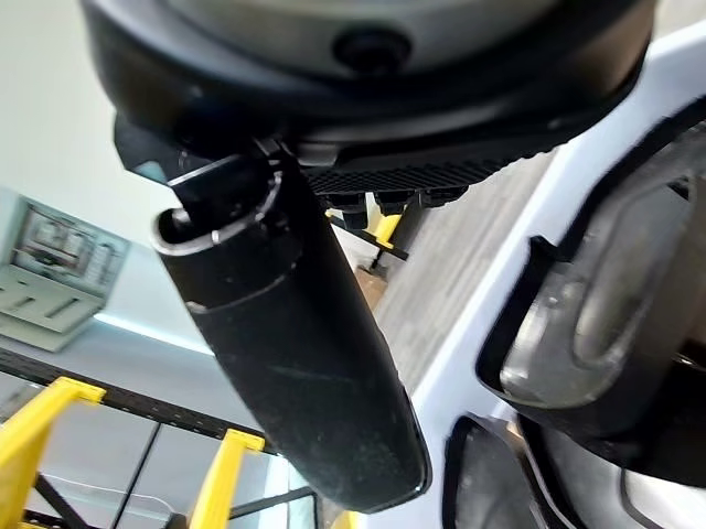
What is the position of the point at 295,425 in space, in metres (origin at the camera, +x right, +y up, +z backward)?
(-0.013, -0.034, -0.076)

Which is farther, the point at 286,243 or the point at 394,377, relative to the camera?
the point at 394,377

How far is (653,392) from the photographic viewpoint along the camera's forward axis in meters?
0.175

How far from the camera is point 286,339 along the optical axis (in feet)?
0.227

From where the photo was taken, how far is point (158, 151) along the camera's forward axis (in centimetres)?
6.0

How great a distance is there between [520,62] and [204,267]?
0.062 metres

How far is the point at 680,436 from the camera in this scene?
0.173 m

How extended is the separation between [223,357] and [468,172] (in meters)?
0.069

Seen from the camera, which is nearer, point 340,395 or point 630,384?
point 340,395

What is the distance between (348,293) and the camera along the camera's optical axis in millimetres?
73

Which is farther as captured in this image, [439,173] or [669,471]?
[669,471]

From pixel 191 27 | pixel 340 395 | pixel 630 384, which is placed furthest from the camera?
pixel 630 384

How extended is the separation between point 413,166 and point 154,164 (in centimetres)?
5.1

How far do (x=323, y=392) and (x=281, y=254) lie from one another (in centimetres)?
3.2

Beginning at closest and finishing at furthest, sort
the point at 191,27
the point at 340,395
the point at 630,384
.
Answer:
the point at 191,27 → the point at 340,395 → the point at 630,384

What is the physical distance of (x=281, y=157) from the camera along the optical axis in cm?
6.2

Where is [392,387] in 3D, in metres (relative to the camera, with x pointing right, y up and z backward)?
(0.010, -0.028, -0.082)

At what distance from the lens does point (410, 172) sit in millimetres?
74

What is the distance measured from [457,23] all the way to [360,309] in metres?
0.054

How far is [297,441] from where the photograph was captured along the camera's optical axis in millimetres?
77

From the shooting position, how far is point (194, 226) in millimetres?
61

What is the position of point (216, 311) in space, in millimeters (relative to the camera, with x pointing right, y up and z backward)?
(-27, -7, -67)

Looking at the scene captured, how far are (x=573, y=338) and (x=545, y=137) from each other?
0.199m
